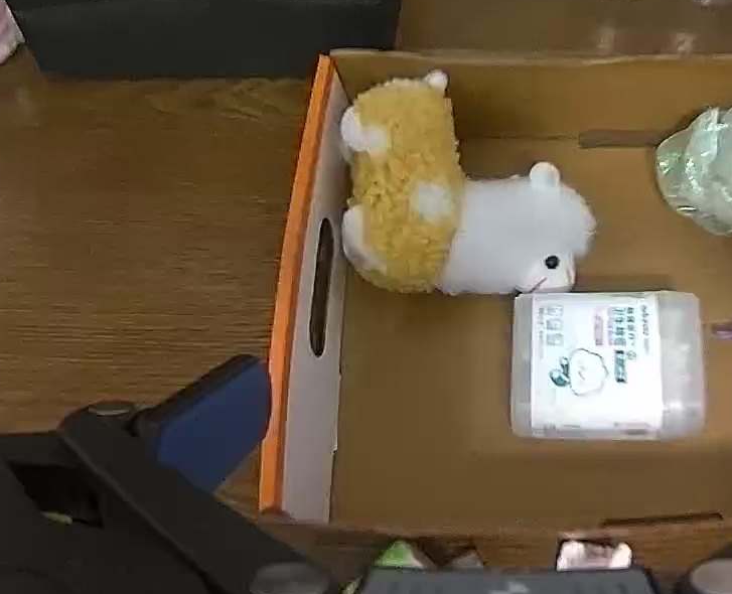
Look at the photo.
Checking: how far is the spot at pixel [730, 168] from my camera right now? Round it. About 0.33 meters from the camera.
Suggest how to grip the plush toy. Gently, around its fluffy body.
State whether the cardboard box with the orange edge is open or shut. The cardboard box is open.
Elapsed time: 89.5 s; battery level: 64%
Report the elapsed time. 89.5 s
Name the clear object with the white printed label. It is a clear plastic container with a white label.
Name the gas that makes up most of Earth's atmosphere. Nitrogen
